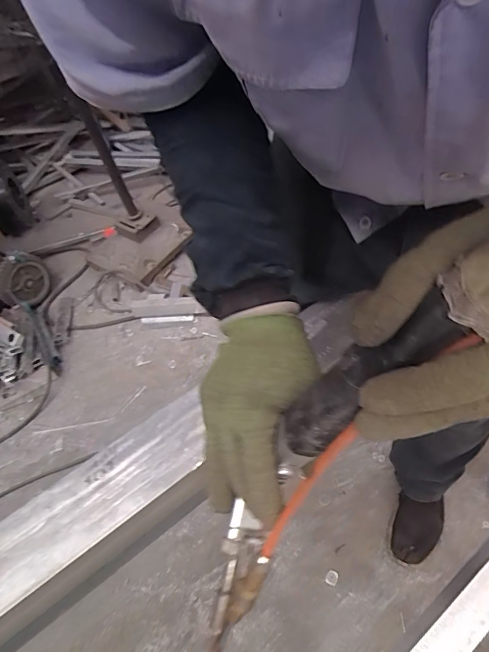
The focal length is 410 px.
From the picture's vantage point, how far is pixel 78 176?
202.5cm

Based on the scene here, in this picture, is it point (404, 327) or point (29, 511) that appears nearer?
point (404, 327)

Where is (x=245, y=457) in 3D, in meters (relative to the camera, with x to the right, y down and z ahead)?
(0.001, 0.101, 0.306)

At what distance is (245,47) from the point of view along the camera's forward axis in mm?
229

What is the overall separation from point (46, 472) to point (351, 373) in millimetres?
1155

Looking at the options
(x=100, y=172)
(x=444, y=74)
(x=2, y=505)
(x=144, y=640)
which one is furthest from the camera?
(x=100, y=172)

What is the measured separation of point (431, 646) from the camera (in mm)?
294

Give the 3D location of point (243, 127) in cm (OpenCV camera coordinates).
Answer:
(0.0, -15.8, 35.0)

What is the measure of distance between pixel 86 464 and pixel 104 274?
115.4 centimetres

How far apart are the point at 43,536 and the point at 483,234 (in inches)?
21.08

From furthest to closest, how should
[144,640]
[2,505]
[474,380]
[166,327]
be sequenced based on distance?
1. [166,327]
2. [2,505]
3. [144,640]
4. [474,380]

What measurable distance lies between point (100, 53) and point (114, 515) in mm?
449

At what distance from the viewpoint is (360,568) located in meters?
0.86

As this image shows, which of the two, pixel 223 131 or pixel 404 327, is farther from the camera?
pixel 223 131

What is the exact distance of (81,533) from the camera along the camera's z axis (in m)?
0.47

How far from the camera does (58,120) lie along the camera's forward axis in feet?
7.72

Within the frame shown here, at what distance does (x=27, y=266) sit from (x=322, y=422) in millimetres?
1499

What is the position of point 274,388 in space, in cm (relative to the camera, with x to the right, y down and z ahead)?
(2.4, 5.0, 31.7)

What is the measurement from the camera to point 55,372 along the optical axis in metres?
1.31

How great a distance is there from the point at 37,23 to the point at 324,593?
3.303 feet

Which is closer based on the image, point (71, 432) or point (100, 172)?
point (71, 432)

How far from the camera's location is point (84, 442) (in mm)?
1178

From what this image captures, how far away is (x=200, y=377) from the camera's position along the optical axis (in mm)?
1263
